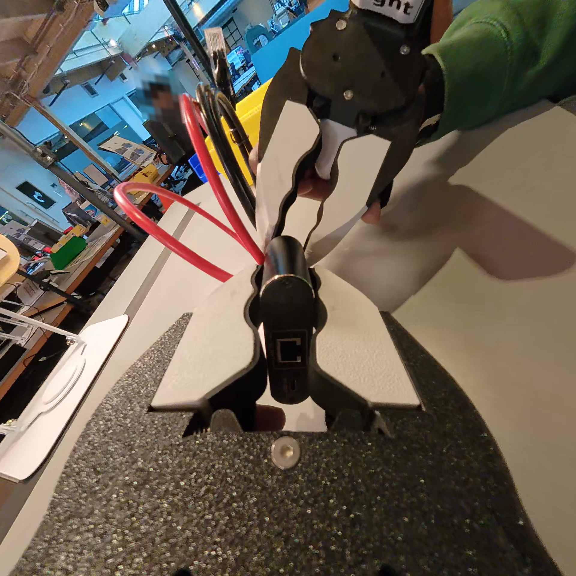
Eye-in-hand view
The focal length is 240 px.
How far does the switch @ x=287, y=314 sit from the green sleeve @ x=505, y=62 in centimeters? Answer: 27.8
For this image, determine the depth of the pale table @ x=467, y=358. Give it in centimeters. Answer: 14.1
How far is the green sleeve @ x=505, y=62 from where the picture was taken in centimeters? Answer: 19.5
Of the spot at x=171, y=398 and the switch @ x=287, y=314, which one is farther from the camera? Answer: switch @ x=287, y=314
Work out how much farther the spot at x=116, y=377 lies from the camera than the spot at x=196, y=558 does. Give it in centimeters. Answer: 28.2
